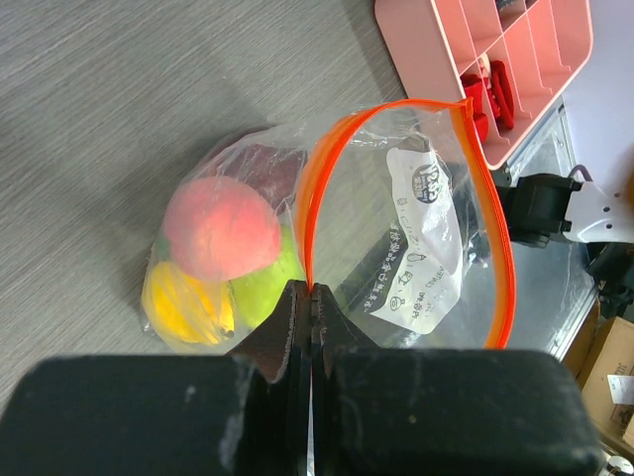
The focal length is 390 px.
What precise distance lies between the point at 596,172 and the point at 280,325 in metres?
0.873

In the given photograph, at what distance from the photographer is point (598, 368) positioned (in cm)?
114.0

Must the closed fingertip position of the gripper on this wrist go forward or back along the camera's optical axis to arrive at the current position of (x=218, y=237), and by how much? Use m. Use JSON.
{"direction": "forward", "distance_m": 0.094}

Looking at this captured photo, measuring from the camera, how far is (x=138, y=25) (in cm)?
29.5

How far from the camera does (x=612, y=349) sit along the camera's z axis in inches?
45.44

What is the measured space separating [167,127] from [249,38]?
0.111 m

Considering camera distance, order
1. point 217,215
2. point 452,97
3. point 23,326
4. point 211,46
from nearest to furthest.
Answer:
point 217,215
point 23,326
point 211,46
point 452,97

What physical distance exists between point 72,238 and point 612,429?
136.6 cm

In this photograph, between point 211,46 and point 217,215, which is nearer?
point 217,215

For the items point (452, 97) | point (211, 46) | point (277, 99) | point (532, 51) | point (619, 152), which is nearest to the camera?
point (211, 46)

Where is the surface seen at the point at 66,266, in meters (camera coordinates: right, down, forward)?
(-0.191, 0.020, 0.293)

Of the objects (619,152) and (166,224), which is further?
(619,152)

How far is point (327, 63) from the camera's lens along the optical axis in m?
0.399

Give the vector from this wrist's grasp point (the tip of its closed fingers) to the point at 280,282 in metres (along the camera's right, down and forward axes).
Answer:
(-0.020, 0.008, 0.096)

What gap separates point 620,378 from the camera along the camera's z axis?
1.115 metres

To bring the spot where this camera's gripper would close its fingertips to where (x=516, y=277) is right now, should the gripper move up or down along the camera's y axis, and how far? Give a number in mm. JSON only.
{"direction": "down", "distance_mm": 48}

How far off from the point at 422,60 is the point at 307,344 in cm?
40.4

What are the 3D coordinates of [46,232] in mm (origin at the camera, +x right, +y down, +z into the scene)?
(-199, -6, 282)

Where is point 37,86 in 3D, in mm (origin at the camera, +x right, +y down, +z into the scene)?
(-194, -106, 266)

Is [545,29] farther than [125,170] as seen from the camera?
Yes

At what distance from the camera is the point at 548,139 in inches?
27.05

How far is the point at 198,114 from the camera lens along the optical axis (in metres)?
0.332

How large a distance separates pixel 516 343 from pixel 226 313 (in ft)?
2.193

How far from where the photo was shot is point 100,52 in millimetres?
284

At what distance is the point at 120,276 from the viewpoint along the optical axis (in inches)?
12.45

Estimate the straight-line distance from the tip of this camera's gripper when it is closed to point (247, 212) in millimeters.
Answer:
112

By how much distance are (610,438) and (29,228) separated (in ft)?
4.579
